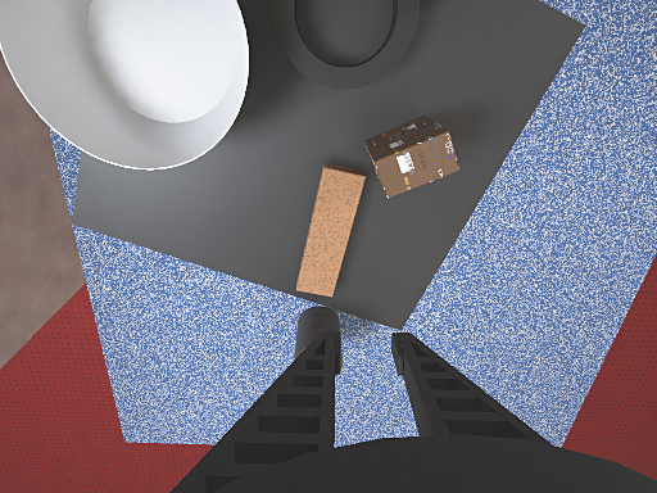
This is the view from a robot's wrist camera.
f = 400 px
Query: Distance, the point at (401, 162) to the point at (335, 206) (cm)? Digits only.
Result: 9.1
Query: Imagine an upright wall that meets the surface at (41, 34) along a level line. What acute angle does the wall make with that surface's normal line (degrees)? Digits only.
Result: 72
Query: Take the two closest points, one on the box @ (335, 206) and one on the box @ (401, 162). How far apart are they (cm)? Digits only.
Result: 1.0
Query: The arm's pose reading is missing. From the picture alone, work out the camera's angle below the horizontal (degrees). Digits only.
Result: 63
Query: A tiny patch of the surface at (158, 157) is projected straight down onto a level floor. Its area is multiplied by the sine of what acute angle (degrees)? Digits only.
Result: 14
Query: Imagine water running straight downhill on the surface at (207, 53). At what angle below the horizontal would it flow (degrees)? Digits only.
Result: 0
